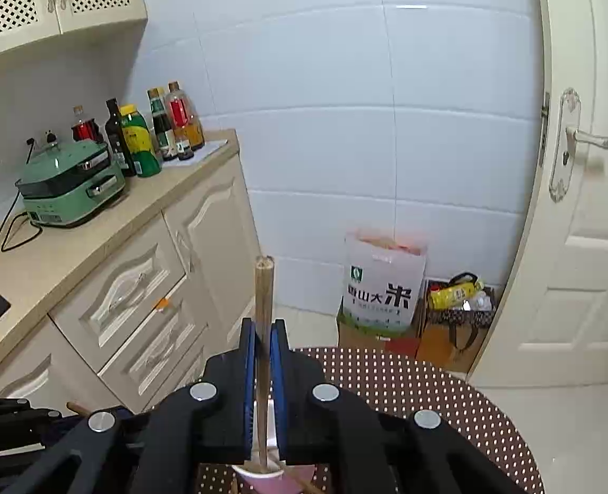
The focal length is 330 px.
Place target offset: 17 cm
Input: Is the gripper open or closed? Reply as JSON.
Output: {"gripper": "closed"}
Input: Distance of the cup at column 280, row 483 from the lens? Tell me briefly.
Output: Around 0.241 m.
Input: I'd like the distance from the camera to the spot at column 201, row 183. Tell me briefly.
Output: That's 0.907 m.
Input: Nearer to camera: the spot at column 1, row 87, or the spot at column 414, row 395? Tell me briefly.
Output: Closer: the spot at column 414, row 395
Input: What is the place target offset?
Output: The place target offset is 17 cm.
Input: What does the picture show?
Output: A robot gripper holds a wooden stick upright over a cup on a round table with a dotted cover, in a kitchen with cream cabinets, bottles and a green appliance on the counter.
